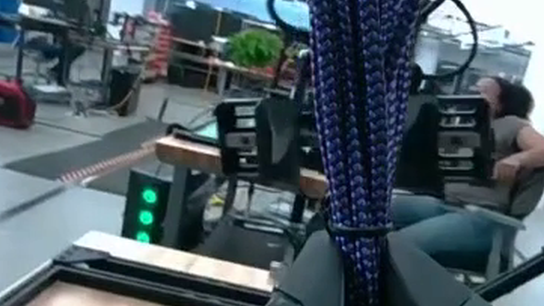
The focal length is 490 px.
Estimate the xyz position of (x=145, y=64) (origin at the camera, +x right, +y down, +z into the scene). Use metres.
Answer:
(-1.297, -0.919, 5.295)

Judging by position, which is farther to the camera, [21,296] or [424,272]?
[21,296]

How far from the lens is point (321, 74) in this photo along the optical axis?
95mm

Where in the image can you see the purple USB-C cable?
[360, 125]

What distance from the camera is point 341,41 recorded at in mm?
94

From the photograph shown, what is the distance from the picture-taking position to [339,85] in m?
0.095

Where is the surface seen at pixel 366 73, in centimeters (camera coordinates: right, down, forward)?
(1.8, -1.5, 9.3)

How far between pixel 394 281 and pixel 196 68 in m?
5.299

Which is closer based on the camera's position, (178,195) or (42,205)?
(178,195)

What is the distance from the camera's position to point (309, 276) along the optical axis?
0.080 meters

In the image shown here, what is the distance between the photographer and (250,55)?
1.977 metres

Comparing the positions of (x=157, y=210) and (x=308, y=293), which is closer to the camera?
(x=308, y=293)

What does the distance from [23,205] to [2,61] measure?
3230mm

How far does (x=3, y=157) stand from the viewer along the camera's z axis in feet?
11.575

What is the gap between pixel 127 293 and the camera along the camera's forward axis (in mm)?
699

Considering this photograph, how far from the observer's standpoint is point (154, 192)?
7.490 ft

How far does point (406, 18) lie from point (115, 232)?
2819mm

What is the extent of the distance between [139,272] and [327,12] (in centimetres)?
71.0
